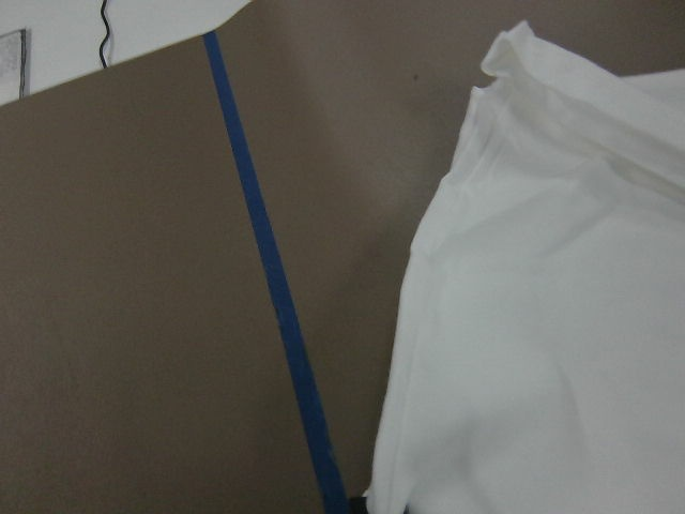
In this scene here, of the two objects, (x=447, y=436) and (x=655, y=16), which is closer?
(x=447, y=436)

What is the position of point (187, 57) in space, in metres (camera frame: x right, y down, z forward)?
(-0.113, -0.148, 0.363)

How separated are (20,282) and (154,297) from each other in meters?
0.09

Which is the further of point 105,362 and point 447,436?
point 105,362

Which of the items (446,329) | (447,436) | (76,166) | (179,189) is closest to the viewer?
(447,436)

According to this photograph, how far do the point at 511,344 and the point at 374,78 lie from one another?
19.2 cm

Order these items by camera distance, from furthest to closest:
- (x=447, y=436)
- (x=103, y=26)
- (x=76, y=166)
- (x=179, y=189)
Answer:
1. (x=103, y=26)
2. (x=76, y=166)
3. (x=179, y=189)
4. (x=447, y=436)

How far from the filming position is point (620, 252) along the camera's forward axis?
236 mm

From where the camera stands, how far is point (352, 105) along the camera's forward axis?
31.3cm

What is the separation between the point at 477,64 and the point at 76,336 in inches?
11.14

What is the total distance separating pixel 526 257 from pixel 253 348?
0.14 metres

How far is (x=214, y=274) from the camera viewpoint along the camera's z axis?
0.27 meters

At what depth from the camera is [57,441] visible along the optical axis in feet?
0.77

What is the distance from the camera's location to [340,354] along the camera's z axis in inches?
9.23

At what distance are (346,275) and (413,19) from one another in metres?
0.20

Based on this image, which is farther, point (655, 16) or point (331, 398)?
point (655, 16)

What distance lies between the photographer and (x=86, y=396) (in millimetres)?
245

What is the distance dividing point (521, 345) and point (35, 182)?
1.023ft

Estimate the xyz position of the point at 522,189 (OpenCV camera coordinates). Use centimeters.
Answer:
(9.4, -3.7, 26.2)

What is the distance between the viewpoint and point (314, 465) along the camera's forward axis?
0.21 metres

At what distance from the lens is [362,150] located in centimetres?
29.4

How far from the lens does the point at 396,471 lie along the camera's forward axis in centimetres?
20.5

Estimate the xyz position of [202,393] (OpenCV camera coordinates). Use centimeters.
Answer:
(-6.6, 6.3, 23.6)
